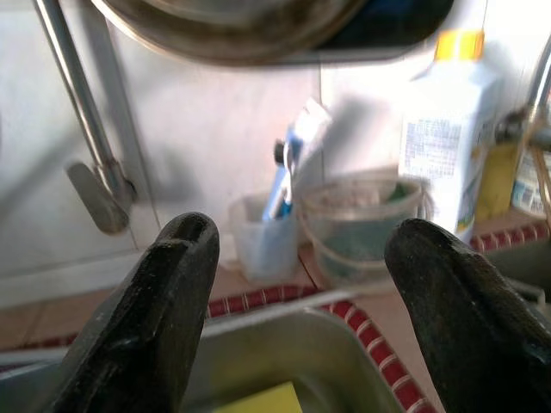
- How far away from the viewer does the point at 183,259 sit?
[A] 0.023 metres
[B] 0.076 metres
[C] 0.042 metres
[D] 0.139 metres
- B
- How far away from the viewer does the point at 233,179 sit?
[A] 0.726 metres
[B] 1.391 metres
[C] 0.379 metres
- C
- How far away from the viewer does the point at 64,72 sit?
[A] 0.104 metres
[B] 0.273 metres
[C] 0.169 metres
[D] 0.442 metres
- B
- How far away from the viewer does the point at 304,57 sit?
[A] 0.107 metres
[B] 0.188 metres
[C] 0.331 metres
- C
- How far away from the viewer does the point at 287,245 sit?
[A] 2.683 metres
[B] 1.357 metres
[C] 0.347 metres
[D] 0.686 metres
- C
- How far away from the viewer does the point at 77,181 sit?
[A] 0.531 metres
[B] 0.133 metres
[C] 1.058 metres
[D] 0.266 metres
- D
